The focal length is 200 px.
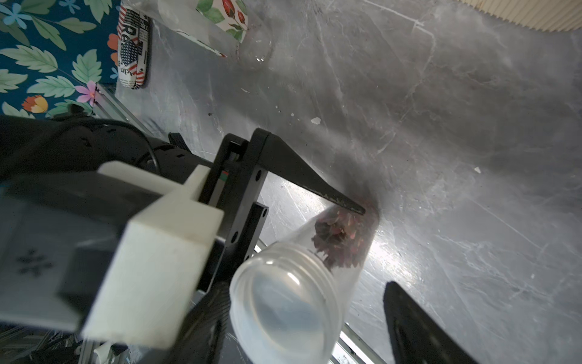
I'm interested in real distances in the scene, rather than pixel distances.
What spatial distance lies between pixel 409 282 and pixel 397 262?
24 mm

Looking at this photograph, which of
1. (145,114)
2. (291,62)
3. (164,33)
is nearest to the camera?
(291,62)

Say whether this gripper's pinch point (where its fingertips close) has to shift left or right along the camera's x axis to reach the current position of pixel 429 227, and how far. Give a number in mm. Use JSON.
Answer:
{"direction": "right", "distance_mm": 136}

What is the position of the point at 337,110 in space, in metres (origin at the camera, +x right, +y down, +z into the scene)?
(0.046, -0.077, 0.251)

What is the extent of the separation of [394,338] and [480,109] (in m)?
0.21

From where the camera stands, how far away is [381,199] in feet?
0.78

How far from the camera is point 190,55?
1.169ft

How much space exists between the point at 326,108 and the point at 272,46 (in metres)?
0.12

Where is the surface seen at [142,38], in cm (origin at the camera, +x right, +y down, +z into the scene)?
(-30.3, -24.8, 38.9)

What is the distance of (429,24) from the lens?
0.20 metres

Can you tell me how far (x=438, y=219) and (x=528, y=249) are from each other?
7.2 cm

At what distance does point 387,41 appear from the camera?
221 millimetres

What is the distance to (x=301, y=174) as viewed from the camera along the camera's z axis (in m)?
0.13

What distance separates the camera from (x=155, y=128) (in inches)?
16.38

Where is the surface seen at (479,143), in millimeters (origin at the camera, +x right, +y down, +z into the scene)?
(170, -30, 194)

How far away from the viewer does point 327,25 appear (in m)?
0.25

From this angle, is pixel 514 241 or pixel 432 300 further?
pixel 432 300

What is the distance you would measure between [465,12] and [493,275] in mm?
236

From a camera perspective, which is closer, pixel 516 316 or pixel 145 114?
pixel 516 316

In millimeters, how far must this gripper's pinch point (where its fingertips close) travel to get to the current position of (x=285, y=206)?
199

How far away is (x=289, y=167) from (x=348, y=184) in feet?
0.46

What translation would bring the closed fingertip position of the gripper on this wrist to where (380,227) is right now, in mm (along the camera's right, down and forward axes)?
(93, 4, 144)

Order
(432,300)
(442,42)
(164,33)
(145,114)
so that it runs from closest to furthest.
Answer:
(442,42)
(432,300)
(164,33)
(145,114)

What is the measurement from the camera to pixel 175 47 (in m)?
0.37

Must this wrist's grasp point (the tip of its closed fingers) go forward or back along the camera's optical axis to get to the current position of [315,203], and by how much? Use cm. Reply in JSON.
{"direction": "forward", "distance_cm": 17.6}

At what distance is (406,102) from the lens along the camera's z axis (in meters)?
0.22

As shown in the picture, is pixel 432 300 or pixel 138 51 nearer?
pixel 432 300
